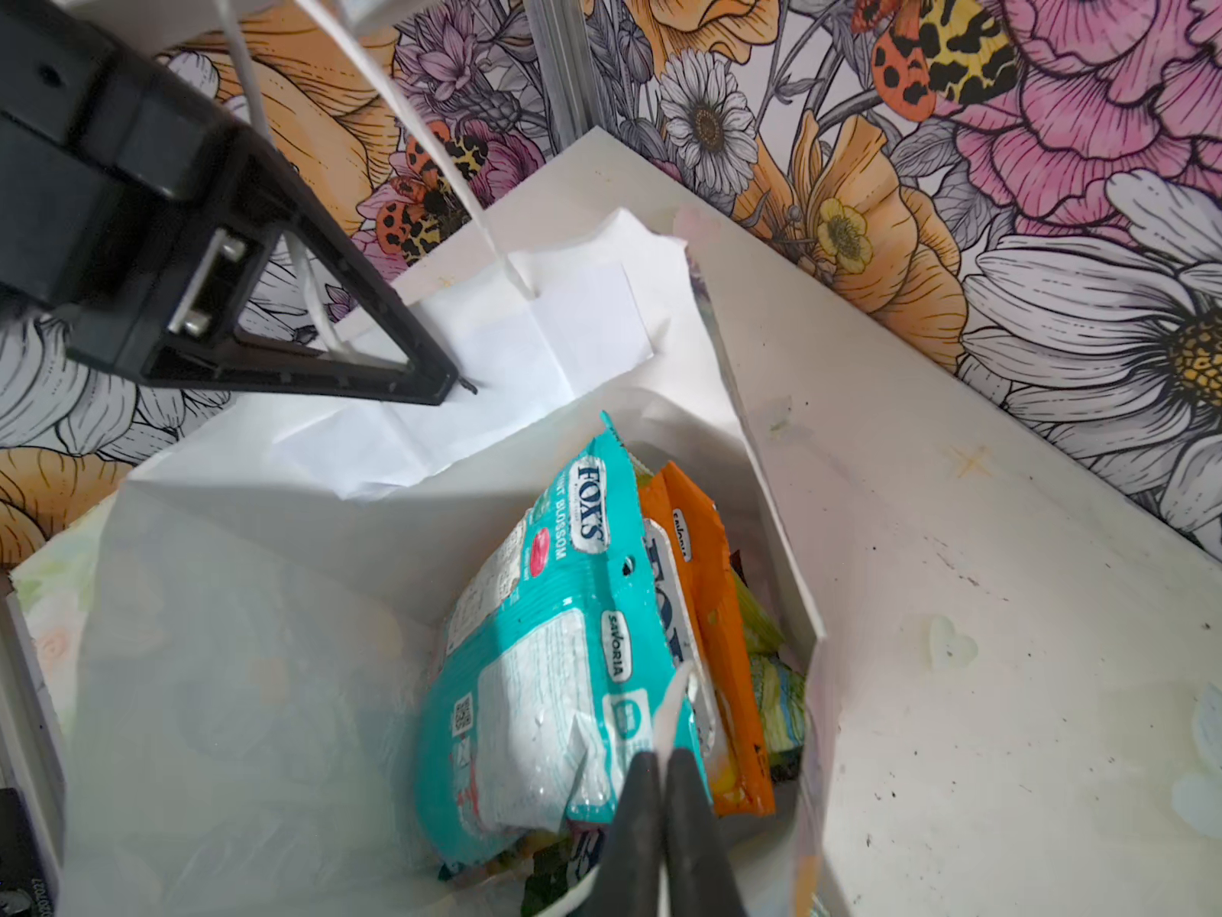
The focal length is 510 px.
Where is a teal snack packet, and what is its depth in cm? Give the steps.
Pixel: (546, 695)
Edges: (496, 854), (624, 448)
Size in the image = sqrt((624 - 496)^2 + (854 - 448)^2) = 426 px
Real size: about 15.3 cm
Distance from the camera = focal length * real size / size in the image = 510 * 15.3 / 426 = 18.3 cm
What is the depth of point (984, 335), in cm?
39.1
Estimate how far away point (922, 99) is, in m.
0.315
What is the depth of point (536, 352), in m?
0.195
